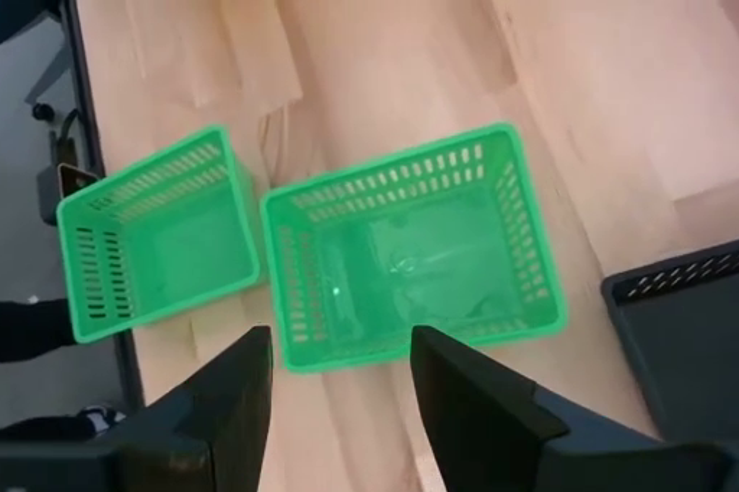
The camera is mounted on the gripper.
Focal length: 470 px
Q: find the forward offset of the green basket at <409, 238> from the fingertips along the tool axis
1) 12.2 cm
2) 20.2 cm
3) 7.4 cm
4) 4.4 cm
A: 2)
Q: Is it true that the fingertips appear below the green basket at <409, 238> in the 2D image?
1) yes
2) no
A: 1)
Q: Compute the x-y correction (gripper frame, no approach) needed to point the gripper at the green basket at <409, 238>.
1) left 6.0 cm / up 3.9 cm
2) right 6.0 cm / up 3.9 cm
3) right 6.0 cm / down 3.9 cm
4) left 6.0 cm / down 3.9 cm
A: 3)
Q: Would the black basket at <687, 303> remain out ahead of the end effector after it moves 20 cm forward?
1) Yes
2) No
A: 2)
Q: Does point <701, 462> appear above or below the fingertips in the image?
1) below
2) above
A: 1)
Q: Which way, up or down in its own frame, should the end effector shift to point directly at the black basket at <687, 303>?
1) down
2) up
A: 1)
